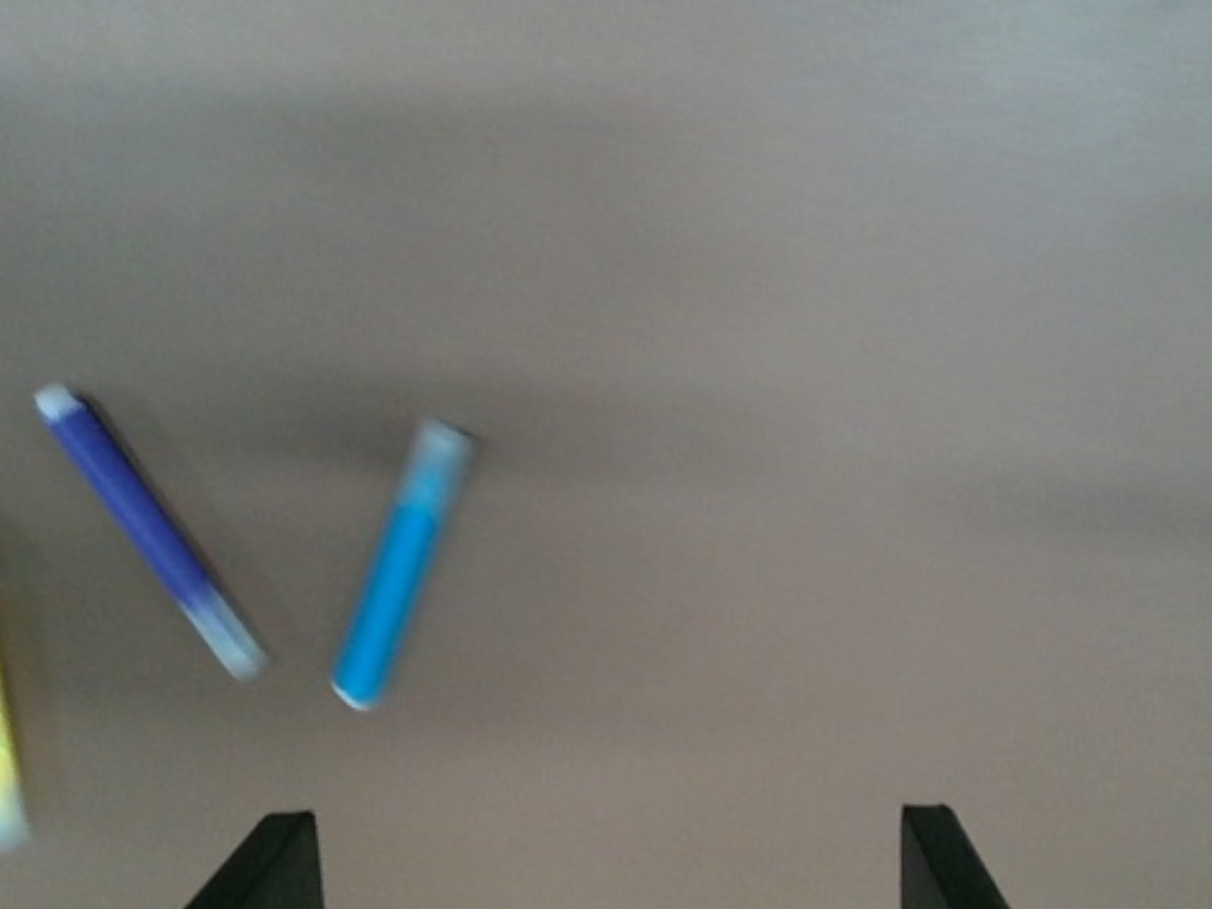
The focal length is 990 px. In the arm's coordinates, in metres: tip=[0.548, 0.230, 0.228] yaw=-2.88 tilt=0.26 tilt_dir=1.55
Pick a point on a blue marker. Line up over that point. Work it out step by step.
Blue marker: pixel (444, 451)
Spot straight below the gripper: (686, 409)
Gap right in the picture ~ -0.093 m
Gap up in the picture ~ -0.015 m
Picture right, in the arm's axes = (cos(yaw), sin(yaw)) = (cos(-2.88), sin(-2.88)) = (-0.966, -0.259)
Picture up, in the arm's axes = (-sin(yaw), cos(yaw)) = (0.259, -0.966)
Move = gap right * picture right + gap up * picture up = -0.093 * (-0.966, -0.259) + (-0.015) * (0.259, -0.966) = (0.086, 0.039) m
New position = tip + move = (0.548, 0.230) + (0.086, 0.039) = (0.634, 0.269) m
Length of the move = sqrt(0.086**2 + 0.039**2) = 0.094 m
Already lined up (within 0.02 m)? 0.094 >= 0.02, so no
